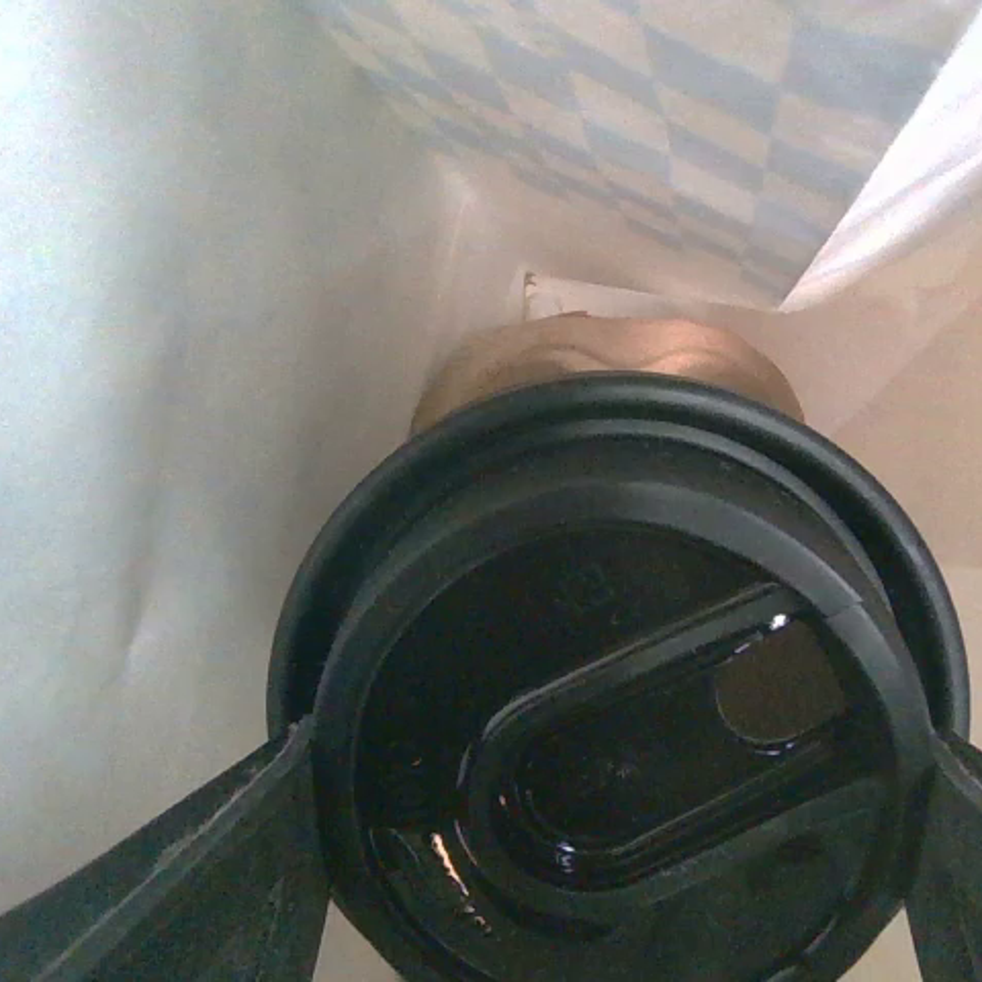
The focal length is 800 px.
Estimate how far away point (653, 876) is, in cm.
8.8
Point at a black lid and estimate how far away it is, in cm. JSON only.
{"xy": [620, 643], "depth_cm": 8.9}
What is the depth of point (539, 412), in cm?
9.5
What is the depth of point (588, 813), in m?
0.09
